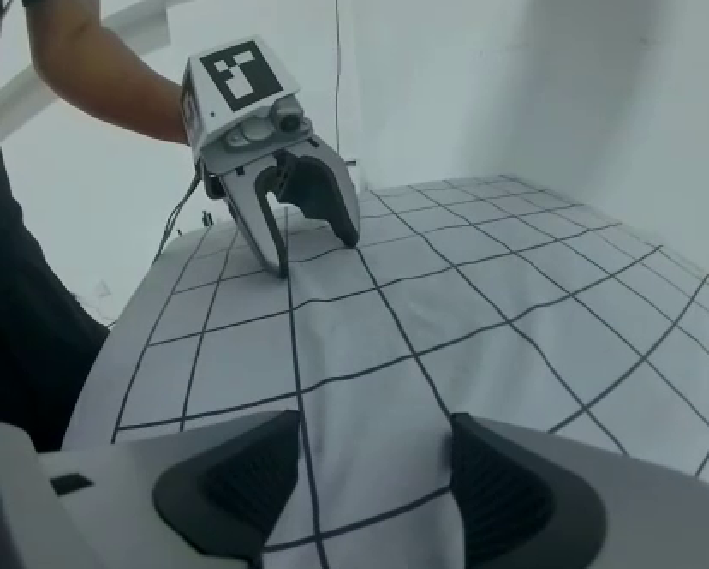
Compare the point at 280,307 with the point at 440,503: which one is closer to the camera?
point at 440,503
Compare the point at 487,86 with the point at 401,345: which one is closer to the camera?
point at 401,345
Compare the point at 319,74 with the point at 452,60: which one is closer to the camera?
point at 452,60
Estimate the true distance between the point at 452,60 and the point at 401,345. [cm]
62.7
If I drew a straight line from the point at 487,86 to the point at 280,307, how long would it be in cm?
54.1
